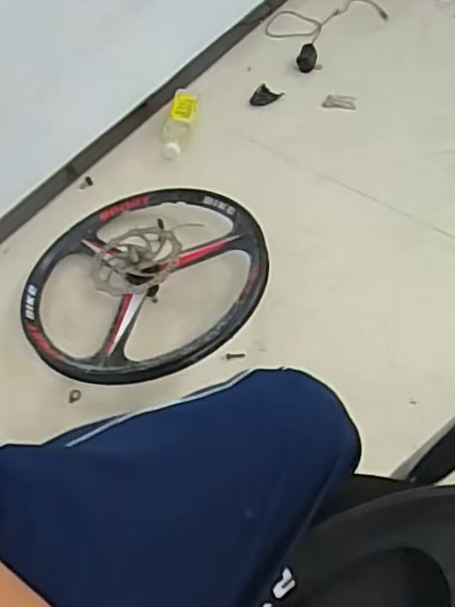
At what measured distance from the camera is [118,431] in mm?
469

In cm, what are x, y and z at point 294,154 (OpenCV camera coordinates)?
(14.1, -31.4, 136.6)

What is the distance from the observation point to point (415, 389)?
1.040m

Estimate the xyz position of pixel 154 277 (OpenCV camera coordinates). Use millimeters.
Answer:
(-116, -42, 1028)

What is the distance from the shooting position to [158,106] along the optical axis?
4.628 feet

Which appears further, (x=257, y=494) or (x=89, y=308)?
(x=89, y=308)

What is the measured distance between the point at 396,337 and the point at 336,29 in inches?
34.87

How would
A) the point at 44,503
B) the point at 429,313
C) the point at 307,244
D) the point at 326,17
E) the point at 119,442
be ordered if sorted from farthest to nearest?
the point at 326,17 > the point at 307,244 > the point at 429,313 > the point at 119,442 > the point at 44,503

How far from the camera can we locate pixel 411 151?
4.300 ft

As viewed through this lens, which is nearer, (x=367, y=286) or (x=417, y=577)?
(x=417, y=577)

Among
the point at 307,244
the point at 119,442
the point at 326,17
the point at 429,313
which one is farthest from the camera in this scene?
the point at 326,17

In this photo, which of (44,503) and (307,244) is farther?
(307,244)

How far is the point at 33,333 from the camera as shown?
3.413 feet

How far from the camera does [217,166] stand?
132.0 centimetres

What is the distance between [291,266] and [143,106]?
1.656 feet

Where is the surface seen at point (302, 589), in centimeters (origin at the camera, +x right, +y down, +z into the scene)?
(5.0, 19.1, 44.8)

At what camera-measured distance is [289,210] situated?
1290mm

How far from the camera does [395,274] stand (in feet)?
3.675

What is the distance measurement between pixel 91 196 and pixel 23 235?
0.161 meters

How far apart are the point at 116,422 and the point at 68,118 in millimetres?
862

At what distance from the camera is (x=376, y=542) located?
0.438 m

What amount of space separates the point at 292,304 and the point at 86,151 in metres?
0.527

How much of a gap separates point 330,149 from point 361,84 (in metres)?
0.207
